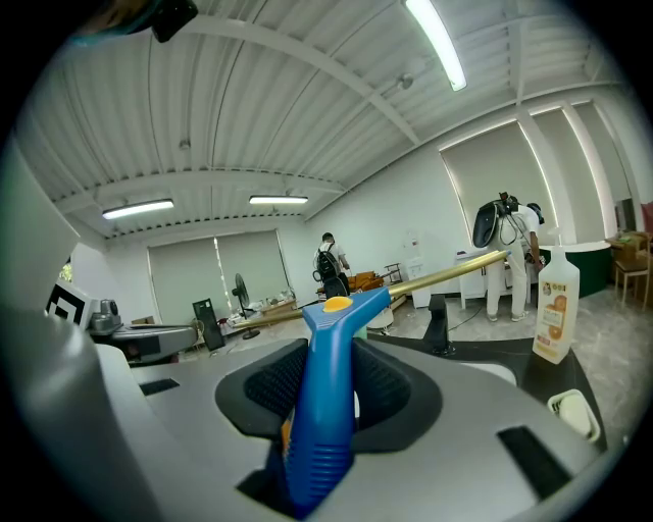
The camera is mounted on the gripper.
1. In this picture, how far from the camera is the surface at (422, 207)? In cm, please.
257.6
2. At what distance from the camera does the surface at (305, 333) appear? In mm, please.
2820
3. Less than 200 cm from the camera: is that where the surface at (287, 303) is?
no
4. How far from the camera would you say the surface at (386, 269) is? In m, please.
3.441
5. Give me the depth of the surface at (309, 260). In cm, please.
526.2
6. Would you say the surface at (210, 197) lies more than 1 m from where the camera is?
yes
